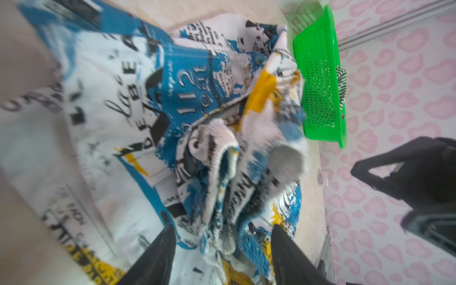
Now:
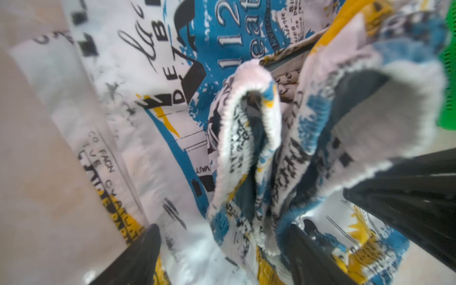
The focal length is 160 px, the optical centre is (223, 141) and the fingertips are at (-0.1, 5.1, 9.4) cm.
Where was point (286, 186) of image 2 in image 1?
[239, 203]
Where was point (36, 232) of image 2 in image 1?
out of view
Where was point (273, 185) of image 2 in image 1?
[228, 202]
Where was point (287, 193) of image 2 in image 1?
[241, 207]
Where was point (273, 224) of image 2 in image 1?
[230, 231]
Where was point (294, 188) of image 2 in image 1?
[246, 204]
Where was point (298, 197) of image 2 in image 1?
[249, 208]
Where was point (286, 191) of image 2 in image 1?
[240, 207]
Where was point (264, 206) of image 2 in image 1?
[222, 217]
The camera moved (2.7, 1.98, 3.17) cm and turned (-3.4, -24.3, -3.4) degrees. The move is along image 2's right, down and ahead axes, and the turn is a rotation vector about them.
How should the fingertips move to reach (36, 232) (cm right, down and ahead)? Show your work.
Match in image 1: out of view, so can't triangulate
Depth ≈ 8.3 cm
Right of the camera ≈ -9.7 cm
Down from the camera ≈ 4.4 cm
From the fingertips = (right, down, depth) - fingertips = (-9.7, 4.4, 8.3) - (-0.1, 5.1, 9.4) = (-9.6, -0.7, -1.1) cm
Is that point where the fingertips would close? no
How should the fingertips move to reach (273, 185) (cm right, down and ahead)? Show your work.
Match in image 1: (228, 202)
Lens distortion: small
Corrected for the turn = (228, 202) rotated by (3.4, 24.3, 3.4) degrees = (296, 199)
Parallax in x = 296 - 273 = 23 px
Pixels from centre = 296 - 223 = 73 px
Depth = (focal length × move right - pixels from centre × move ahead) / parallax = (160 × 2.7 - 73 × 3.17) / 23 = (432 - 231.41) / 23 = 200.59 / 23 = 8.7 cm
Right of the camera ≈ 2.8 cm
Down from the camera ≈ 2.2 cm
From the fingertips = (right, down, depth) - fingertips = (2.8, 2.2, 8.7) - (-0.1, 5.1, 9.4) = (2.9, -2.9, -0.7) cm
Is that point where the fingertips would close? no
